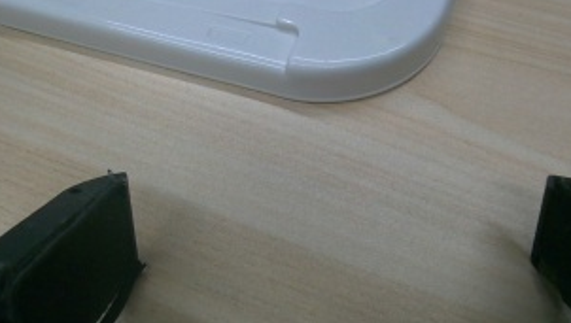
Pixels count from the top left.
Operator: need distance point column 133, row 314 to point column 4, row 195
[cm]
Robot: 4.8 cm
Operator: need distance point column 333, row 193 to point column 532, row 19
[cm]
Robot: 9.0 cm
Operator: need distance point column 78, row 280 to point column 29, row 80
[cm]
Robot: 8.6 cm
